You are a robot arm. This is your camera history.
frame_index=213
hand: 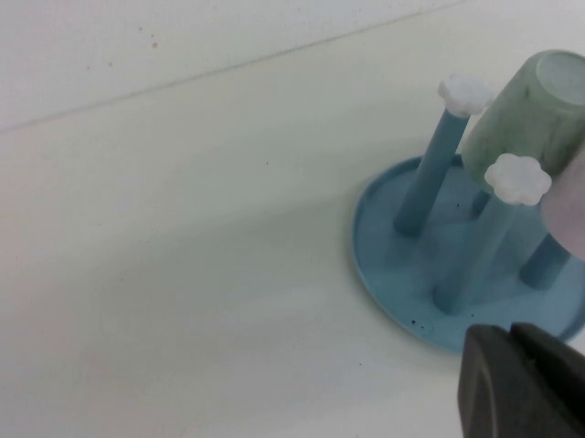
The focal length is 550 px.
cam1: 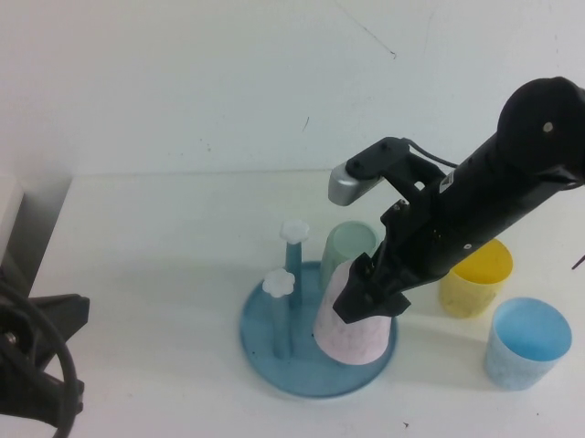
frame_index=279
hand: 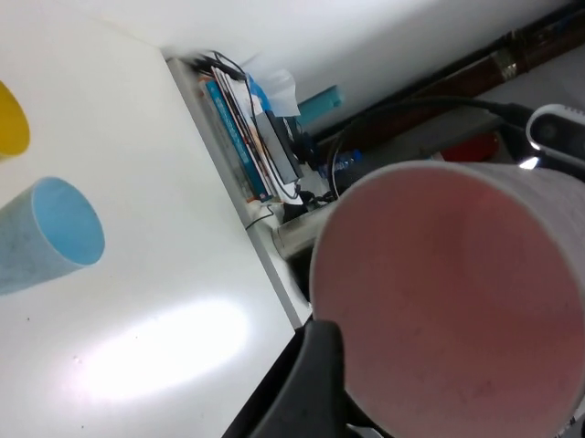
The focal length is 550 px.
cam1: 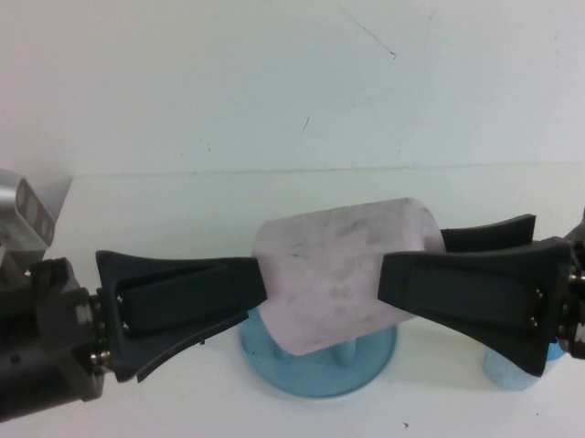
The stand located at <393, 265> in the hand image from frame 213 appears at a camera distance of 17.1 in.
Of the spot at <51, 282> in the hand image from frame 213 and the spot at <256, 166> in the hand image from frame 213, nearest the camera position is the spot at <51, 282> in the hand image from frame 213.
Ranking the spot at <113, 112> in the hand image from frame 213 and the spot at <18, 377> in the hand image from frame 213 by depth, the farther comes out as the spot at <113, 112> in the hand image from frame 213.
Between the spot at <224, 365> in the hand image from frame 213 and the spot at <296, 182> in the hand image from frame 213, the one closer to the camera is the spot at <224, 365> in the hand image from frame 213.
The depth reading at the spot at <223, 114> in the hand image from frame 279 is 49.9 in.
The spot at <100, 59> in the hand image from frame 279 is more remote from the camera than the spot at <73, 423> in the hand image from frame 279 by 15.8 in.
